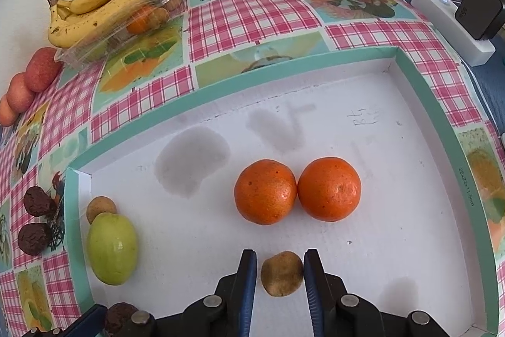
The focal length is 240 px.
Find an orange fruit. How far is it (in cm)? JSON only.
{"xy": [329, 184], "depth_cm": 11.7}
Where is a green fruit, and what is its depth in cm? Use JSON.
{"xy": [113, 240], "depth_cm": 11.9}
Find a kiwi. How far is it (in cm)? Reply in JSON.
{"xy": [282, 271], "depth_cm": 12.0}
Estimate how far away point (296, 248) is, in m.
0.14
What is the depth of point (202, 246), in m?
0.15
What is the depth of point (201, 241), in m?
0.15
